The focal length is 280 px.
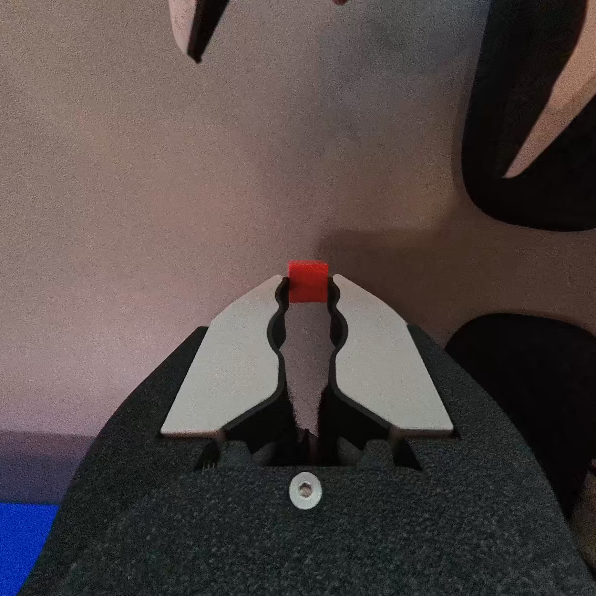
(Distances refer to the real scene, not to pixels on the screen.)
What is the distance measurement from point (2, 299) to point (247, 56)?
0.710ft

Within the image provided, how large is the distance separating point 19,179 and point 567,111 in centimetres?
26.1

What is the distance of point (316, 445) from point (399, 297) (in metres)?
0.128

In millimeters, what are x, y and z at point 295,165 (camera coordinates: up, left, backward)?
(85, 1, -178)

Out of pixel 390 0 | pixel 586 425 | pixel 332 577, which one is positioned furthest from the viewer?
pixel 586 425

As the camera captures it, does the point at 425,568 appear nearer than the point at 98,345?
Yes

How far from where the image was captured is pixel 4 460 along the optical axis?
0.204m

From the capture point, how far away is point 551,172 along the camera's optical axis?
165mm

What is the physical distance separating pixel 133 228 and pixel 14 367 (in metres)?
0.125

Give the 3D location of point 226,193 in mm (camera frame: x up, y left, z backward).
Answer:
(67, 45, -179)

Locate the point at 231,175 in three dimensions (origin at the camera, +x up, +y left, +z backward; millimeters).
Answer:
(78, 41, -177)

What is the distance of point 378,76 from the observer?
17.0 centimetres

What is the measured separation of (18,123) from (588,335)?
389mm

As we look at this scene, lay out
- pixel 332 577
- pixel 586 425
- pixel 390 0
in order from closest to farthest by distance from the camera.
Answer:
pixel 332 577, pixel 390 0, pixel 586 425

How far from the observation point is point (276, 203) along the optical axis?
18.1cm

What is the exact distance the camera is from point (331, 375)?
3.00 inches

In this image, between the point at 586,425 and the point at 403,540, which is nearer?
the point at 403,540

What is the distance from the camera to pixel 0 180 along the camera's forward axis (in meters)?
0.173

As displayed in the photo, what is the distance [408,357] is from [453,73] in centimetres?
19.4

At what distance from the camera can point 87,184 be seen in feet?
0.575

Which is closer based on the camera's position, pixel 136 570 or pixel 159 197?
pixel 136 570

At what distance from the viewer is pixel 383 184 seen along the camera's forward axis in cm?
18.1

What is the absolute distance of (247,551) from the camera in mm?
43
